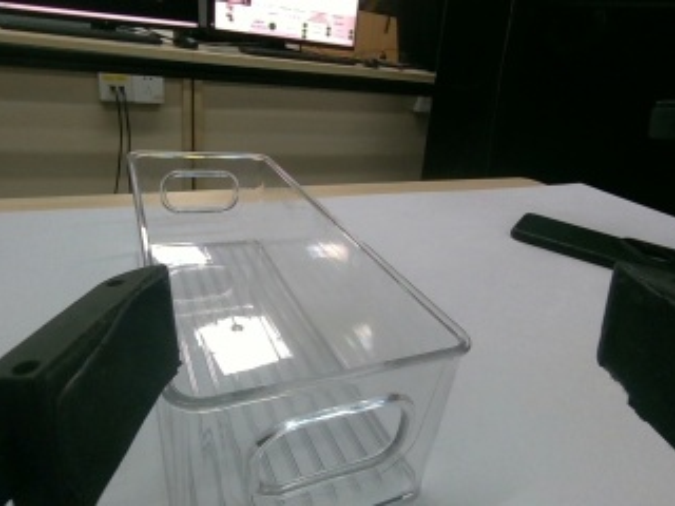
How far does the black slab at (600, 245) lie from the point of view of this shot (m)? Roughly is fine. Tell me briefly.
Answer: I'd estimate 0.45 m.
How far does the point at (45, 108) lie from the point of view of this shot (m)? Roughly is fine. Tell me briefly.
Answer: I'd estimate 1.25 m.
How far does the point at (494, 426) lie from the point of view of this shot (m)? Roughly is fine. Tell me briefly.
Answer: I'd estimate 0.23 m.
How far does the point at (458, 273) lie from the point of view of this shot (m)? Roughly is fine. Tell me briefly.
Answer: I'd estimate 0.38 m.
